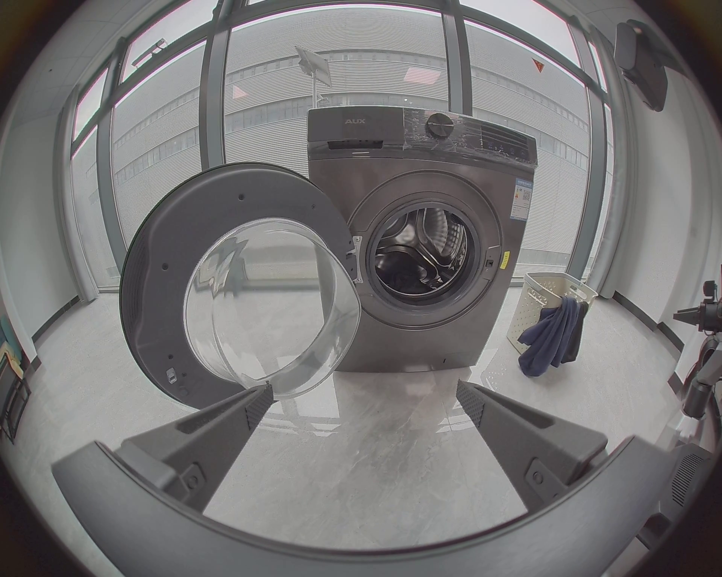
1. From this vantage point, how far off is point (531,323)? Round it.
approx. 68 cm
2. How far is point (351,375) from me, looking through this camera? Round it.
approx. 73 cm
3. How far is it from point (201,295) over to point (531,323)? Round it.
approx. 108 cm
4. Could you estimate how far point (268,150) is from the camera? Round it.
approx. 98 cm
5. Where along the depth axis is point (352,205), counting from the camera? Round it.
approx. 44 cm
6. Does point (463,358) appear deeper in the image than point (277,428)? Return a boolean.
true
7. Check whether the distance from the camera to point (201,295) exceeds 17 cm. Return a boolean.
true
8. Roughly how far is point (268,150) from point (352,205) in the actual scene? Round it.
approx. 101 cm
